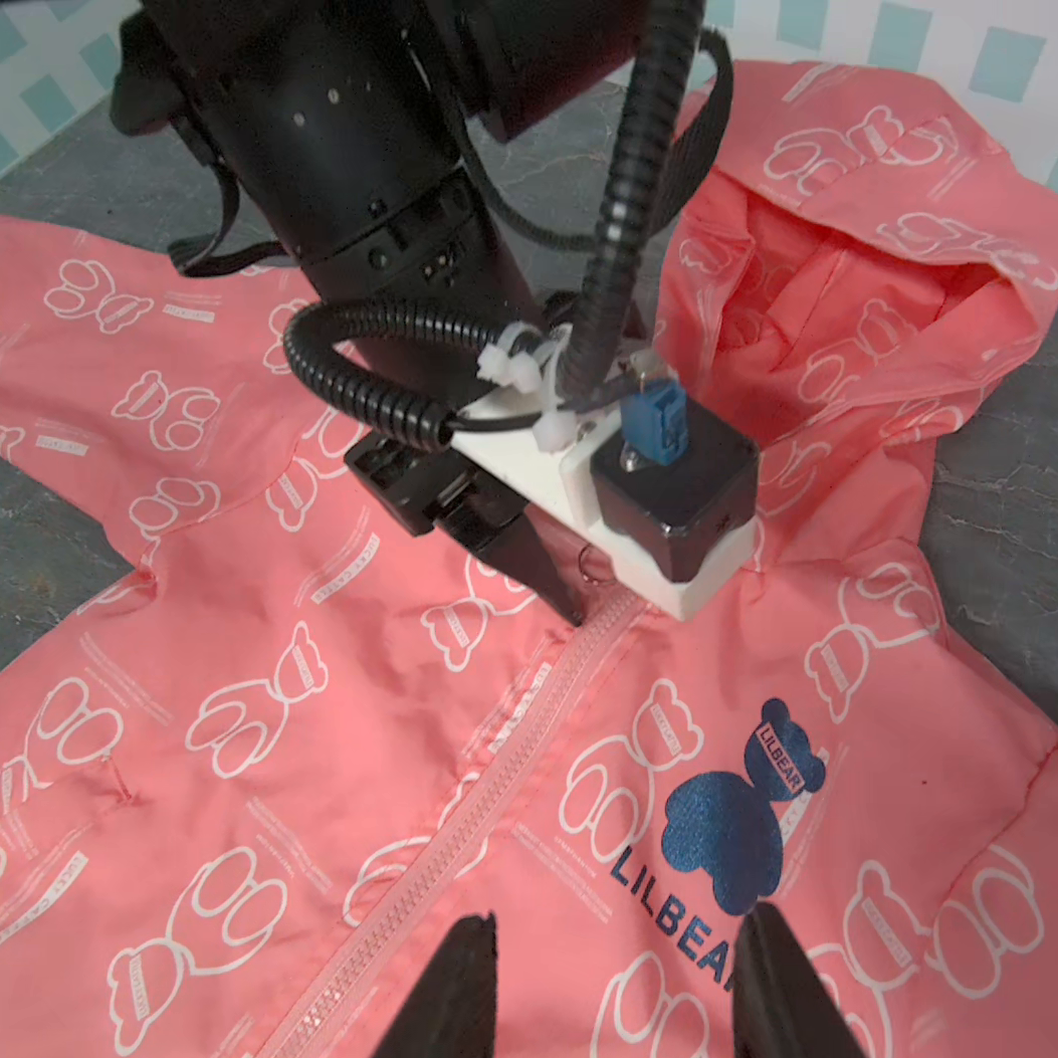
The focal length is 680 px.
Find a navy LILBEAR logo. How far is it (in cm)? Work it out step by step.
Position in the image: (724, 831)
Opposite edges: (691, 871), (814, 754)
Size in the image = sqrt((814 - 691)**2 + (871 - 754)**2) = 170 px
Physical size ~ 5.9 cm
Depth = focal length * physical size / size in the image = 680 * 5.9 / 170 = 23.6 cm
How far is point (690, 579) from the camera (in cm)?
17.8
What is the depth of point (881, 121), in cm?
31.5
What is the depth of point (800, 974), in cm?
8.0
